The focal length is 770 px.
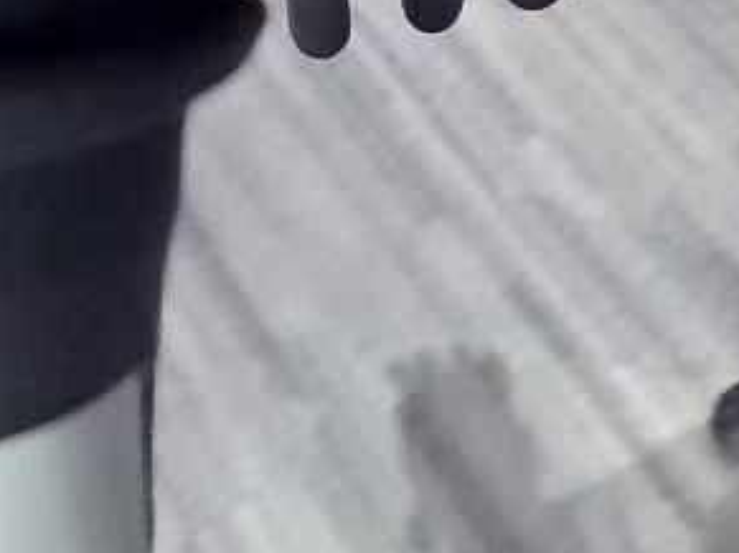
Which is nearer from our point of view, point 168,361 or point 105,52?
point 105,52

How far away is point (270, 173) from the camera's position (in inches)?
27.85

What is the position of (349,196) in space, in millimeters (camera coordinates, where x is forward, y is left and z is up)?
(683, 18, 73)

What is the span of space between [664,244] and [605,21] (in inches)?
7.68

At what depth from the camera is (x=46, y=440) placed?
8.4cm

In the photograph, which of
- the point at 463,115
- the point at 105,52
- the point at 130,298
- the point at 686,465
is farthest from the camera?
the point at 463,115

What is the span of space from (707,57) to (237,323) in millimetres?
460

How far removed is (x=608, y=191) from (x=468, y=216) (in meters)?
0.114

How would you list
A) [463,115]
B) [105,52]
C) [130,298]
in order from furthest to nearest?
1. [463,115]
2. [130,298]
3. [105,52]

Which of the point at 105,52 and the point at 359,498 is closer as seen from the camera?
the point at 105,52

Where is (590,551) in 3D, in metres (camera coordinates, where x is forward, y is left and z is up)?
(0.601, -0.162, -0.200)

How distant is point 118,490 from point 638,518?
0.566m

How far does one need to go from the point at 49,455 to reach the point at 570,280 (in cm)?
57.2

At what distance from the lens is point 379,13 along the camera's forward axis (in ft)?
2.271

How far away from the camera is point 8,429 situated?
3.19 inches

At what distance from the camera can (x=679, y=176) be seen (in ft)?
1.991

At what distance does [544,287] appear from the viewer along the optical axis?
24.68 inches

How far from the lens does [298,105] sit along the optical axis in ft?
2.320

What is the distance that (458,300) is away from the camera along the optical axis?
2.119 feet

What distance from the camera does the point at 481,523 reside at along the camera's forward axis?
0.624 m

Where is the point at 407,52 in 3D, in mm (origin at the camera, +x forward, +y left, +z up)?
(682, -35, 206)

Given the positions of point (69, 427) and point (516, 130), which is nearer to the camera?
point (69, 427)

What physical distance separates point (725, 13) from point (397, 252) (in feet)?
1.088
